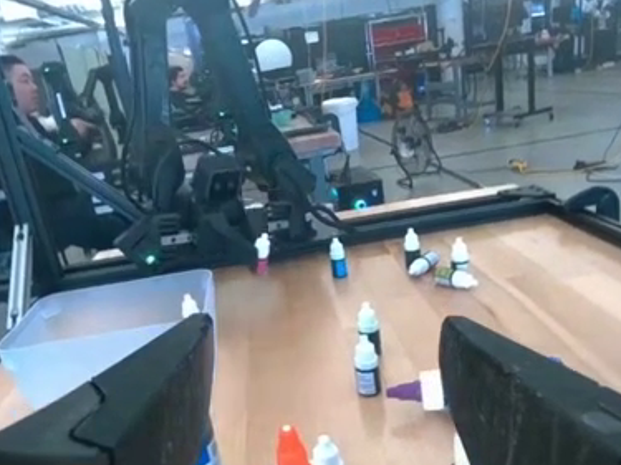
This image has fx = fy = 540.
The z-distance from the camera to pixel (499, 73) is 187 in.
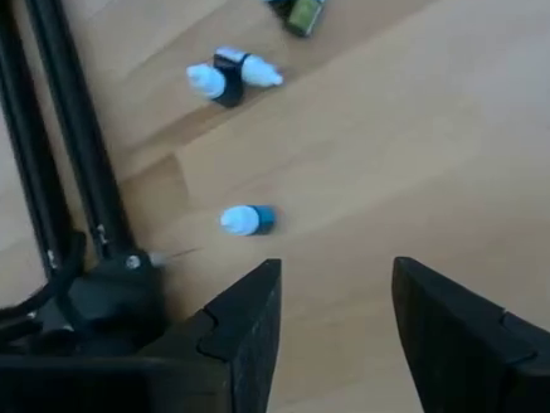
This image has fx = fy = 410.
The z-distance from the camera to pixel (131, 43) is 12 in.
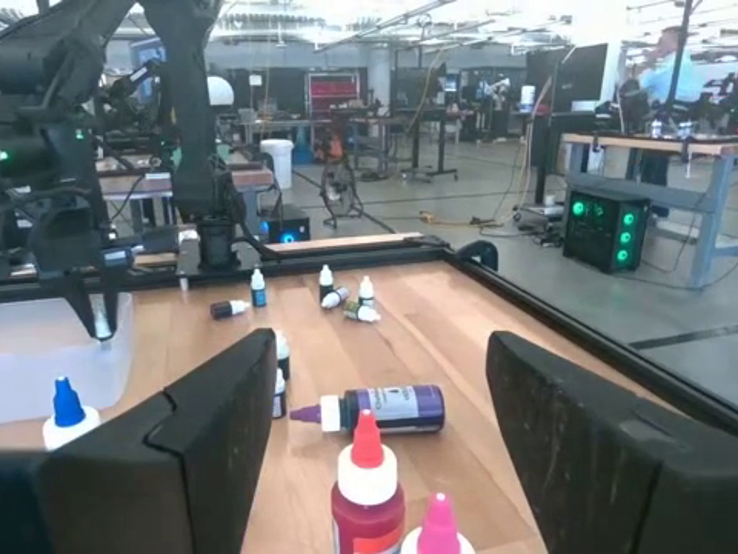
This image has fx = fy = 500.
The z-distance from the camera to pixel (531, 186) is 181 in.
